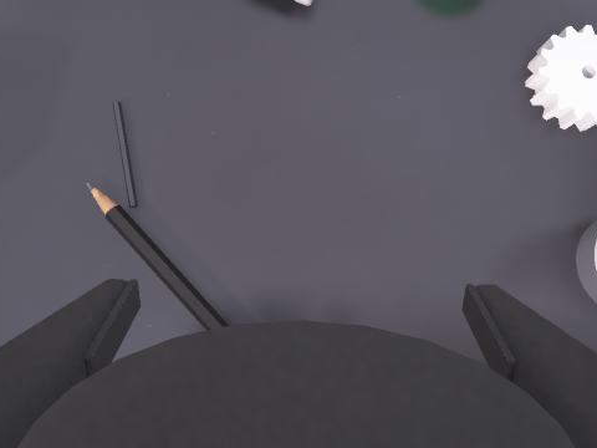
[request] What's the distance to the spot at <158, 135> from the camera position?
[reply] 9.9 in
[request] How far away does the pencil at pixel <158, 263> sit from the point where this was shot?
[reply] 9.2 in
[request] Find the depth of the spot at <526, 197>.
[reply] 10.1 in
